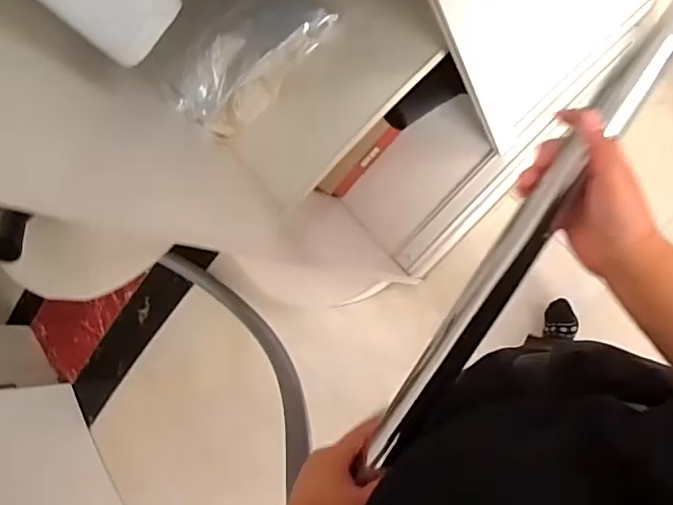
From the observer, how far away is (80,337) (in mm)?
1817

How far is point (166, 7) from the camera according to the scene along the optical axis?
1.850 ft

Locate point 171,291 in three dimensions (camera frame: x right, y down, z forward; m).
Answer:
(-0.490, 0.113, 1.702)

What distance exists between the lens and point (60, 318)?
1.841m

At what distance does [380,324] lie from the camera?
1440 millimetres

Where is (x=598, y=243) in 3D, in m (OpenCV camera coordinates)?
(0.199, -0.006, 0.425)

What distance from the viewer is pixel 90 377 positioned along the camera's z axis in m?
1.829

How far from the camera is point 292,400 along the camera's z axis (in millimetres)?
1174

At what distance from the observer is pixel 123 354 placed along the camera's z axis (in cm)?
176.5

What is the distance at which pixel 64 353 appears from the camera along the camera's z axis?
185.8cm

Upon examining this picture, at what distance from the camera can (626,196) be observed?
16.21 inches
